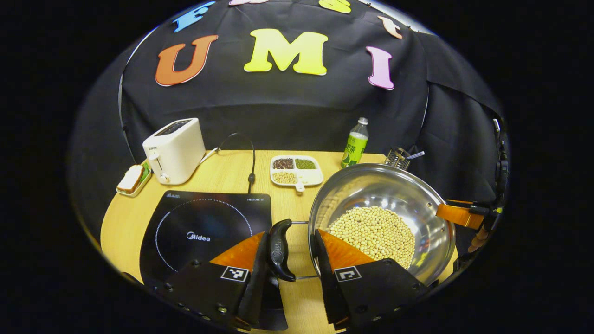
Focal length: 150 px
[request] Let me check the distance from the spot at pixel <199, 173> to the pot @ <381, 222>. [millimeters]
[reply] 500
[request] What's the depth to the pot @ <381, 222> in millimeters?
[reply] 214
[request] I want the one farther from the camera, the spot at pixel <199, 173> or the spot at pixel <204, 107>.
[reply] spot at pixel <204, 107>
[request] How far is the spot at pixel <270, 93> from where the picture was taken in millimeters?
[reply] 536
